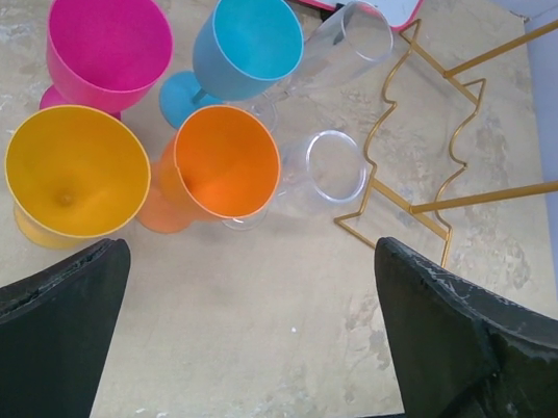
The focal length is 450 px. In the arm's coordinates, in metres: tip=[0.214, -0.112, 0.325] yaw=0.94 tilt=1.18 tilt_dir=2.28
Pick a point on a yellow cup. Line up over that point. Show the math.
Yellow cup: at (77, 163)
Going straight down, the gripper lands at: (97, 283)
Gap right in the image ~ -0.038 m
Gap up in the image ~ 0.085 m
Image right, in the arm's axes = (cos(yaw), sin(yaw)) = (cos(0.94), sin(0.94)) = (0.590, 0.808)
Image up, in the arm's axes = (-sin(yaw), cos(yaw)) = (-0.808, 0.590)
Move = gap right * image right + gap up * image up = -0.038 * (0.590, 0.808) + 0.085 * (-0.808, 0.590) = (-0.091, 0.019) m
New position = tip + move = (0.214, -0.112) + (-0.091, 0.019) = (0.123, -0.093) m
Length of the move = sqrt((-0.091)**2 + 0.019**2) = 0.093 m
Already lined up (within 0.02 m)? 0.093 >= 0.02, so no
